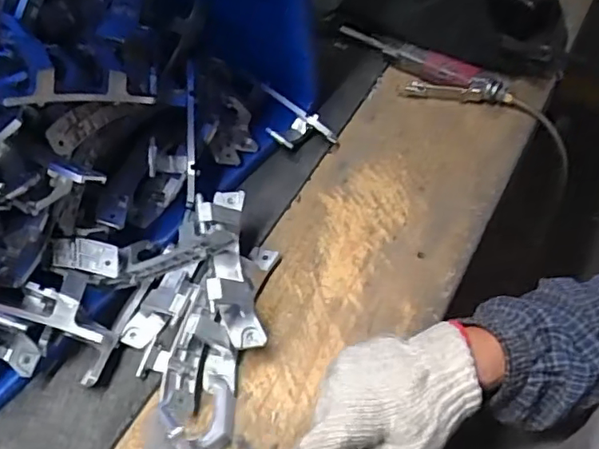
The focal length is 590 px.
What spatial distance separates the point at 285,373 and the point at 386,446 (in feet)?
0.502

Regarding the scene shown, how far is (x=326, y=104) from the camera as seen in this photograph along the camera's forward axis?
70.1cm

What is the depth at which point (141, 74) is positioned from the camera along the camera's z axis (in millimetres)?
597

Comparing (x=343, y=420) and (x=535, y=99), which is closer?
(x=343, y=420)

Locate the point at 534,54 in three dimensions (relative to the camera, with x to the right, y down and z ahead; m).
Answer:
(0.276, -0.199, 0.693)

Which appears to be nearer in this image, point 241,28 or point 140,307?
point 140,307

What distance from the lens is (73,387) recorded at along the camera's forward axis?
54.4cm

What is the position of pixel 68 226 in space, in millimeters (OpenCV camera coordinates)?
(-209, 2, 534)

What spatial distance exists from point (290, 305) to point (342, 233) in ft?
0.312

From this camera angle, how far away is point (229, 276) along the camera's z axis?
0.548 meters

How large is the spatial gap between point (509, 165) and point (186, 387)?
1.328 feet

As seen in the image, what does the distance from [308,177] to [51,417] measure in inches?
13.88

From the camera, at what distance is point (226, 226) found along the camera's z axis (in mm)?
519

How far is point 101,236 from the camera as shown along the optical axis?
550 mm

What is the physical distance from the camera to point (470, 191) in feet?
2.049

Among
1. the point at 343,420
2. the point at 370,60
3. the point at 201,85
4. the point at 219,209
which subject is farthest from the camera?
the point at 370,60

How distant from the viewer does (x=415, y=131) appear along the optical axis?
2.273 ft

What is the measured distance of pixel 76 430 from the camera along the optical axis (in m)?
0.514

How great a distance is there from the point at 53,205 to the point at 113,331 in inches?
5.06

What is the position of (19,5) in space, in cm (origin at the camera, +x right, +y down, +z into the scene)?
(-26.3, -20.5, 55.3)

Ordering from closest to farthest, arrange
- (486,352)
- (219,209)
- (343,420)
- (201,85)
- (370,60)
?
1. (343,420)
2. (486,352)
3. (219,209)
4. (201,85)
5. (370,60)

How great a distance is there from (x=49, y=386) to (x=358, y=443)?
0.314 metres
